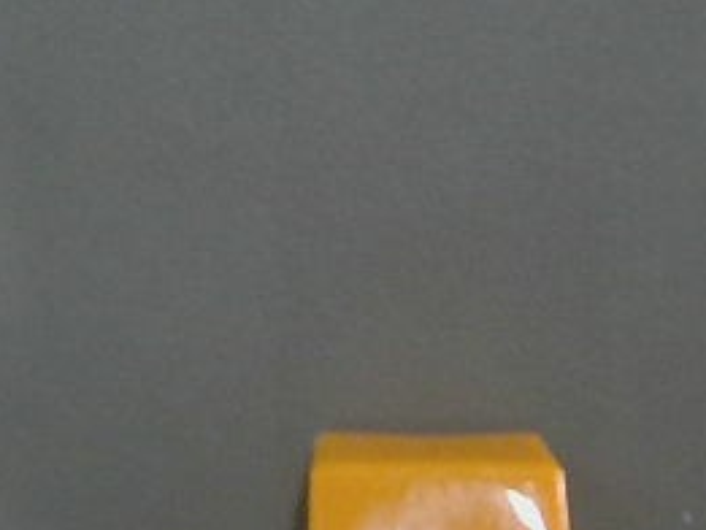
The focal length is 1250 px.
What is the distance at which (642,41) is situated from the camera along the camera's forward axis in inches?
6.82

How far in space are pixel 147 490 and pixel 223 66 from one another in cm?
6.0

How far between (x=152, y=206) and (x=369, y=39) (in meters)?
0.038

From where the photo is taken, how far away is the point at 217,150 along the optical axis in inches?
6.84

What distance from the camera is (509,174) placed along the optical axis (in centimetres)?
17.4

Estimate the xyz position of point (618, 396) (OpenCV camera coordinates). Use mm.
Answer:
(37, 18, 177)

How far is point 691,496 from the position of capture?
178 millimetres

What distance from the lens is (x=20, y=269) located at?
6.88 inches

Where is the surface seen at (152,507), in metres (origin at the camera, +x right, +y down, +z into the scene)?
(-0.028, 0.034, 0.177)

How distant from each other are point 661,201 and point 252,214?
0.057m

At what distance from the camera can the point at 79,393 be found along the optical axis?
0.176 meters

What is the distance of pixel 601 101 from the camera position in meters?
0.174

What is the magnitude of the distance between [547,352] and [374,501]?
3.7 centimetres

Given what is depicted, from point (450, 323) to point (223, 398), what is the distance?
0.033 meters

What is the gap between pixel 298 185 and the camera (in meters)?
0.174

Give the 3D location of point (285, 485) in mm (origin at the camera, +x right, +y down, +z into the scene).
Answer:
(-9, 31, 177)

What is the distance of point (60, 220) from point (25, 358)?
2.0 centimetres

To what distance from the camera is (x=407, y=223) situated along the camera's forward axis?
0.175 metres
